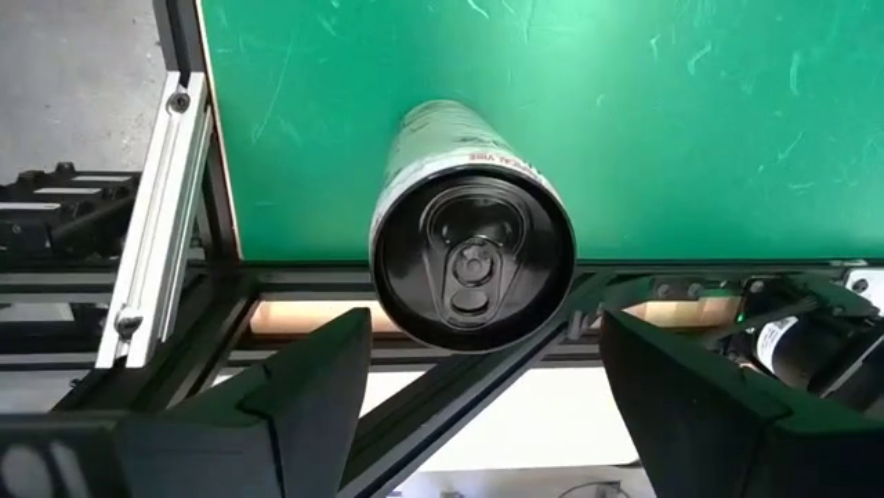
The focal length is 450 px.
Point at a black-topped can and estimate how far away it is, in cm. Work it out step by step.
Pixel: (471, 235)
Edges: (377, 205), (573, 260)
Size in the image = sqrt((573 - 377)**2 + (260 - 205)**2) = 204 px
Physical size ~ 5.4 cm
Distance = focal length * physical size / size in the image = 450 * 5.4 / 204 = 11.9 cm
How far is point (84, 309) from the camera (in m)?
0.260
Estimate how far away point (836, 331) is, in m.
0.241
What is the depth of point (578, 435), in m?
0.336
